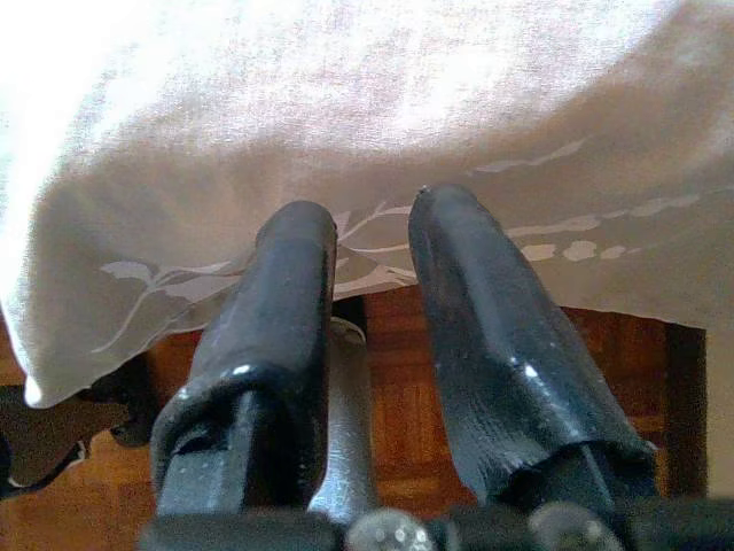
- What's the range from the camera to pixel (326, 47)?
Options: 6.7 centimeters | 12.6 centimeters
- 12.6 centimeters
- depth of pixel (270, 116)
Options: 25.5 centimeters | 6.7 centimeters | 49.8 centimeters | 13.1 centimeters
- 13.1 centimeters
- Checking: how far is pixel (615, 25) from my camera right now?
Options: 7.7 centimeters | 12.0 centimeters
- 12.0 centimeters
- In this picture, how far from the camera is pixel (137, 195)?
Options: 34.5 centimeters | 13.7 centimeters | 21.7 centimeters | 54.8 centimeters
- 13.7 centimeters
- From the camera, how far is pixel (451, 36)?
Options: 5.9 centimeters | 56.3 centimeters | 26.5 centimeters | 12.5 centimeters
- 12.5 centimeters
